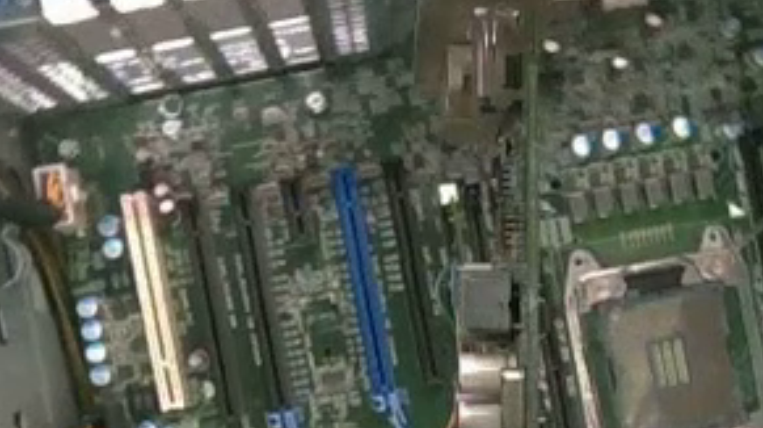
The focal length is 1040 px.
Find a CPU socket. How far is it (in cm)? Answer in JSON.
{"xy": [664, 345], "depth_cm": 41.8}
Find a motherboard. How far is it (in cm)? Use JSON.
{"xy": [268, 235], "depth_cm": 41.4}
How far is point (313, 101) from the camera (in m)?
0.413
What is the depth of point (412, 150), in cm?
41.6
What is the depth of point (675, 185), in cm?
41.6
